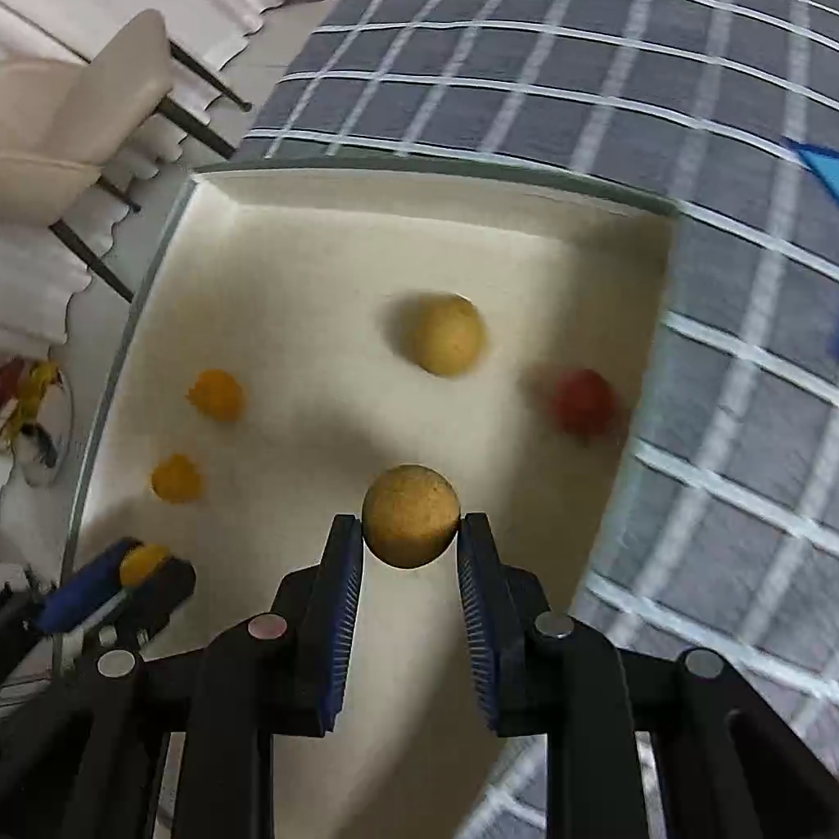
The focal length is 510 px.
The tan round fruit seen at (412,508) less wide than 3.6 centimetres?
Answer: yes
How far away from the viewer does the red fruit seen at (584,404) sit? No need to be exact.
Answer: 14 centimetres
